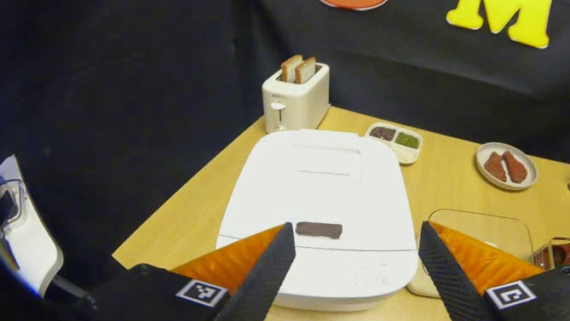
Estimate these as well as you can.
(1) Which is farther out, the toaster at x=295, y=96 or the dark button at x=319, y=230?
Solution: toaster
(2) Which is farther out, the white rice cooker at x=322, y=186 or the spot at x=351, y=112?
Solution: spot at x=351, y=112
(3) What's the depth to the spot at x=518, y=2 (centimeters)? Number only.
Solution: 40.2
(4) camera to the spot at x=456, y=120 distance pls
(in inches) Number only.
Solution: 28.8
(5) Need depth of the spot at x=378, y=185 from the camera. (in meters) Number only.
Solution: 0.333
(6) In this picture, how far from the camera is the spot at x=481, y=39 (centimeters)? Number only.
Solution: 53.5
